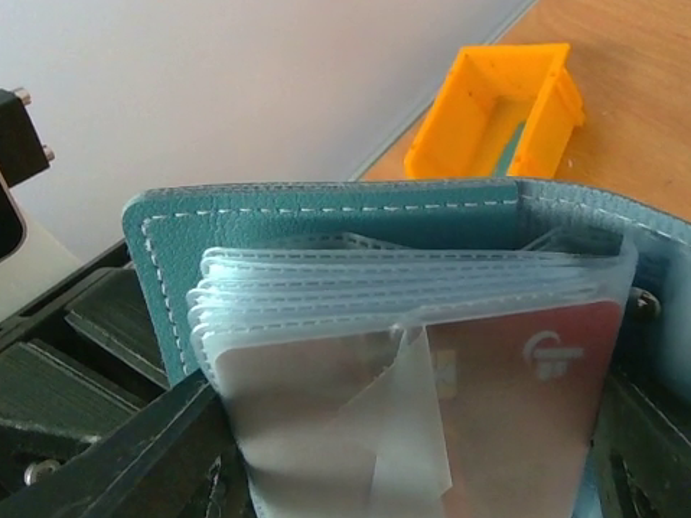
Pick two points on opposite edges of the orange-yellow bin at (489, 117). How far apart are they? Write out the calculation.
Actual size ≈ 14.3 cm
Opposite edges: (430, 111), (583, 111)
Apparent size = 583 − 430 = 153 px
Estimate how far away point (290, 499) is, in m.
0.090
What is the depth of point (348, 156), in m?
0.734
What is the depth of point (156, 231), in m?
0.081
